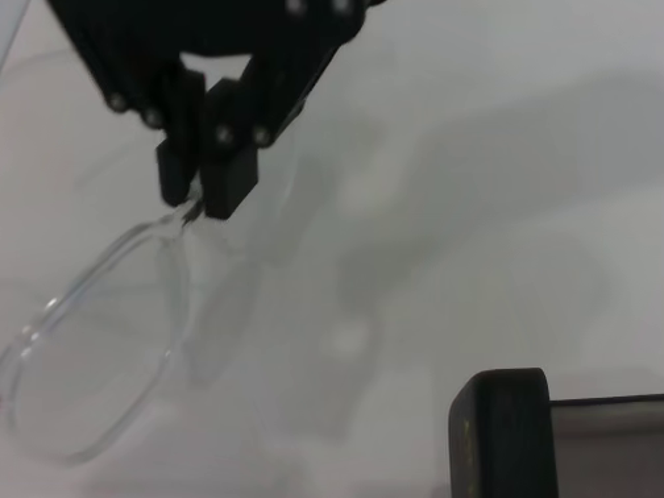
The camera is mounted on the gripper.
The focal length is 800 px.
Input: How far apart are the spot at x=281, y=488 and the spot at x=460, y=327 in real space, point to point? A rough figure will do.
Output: 10 centimetres.
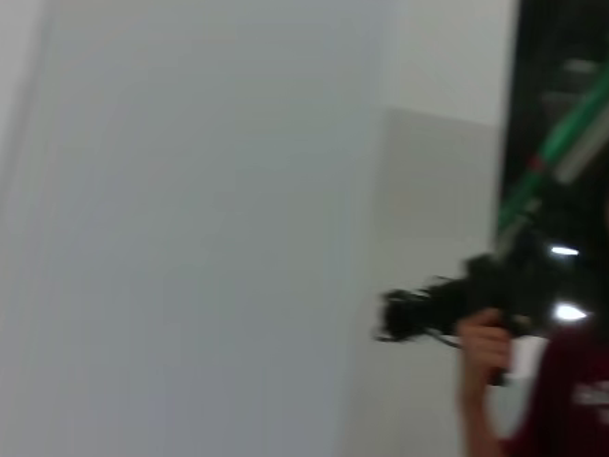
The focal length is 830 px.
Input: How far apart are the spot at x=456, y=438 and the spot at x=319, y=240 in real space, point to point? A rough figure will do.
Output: 115 centimetres.
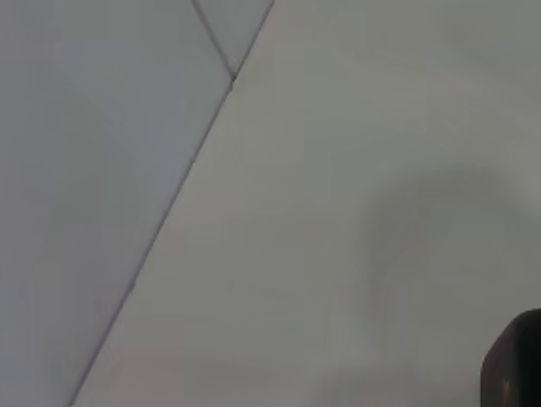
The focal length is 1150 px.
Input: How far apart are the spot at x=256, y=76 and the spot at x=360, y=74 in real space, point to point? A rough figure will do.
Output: 7 centimetres.
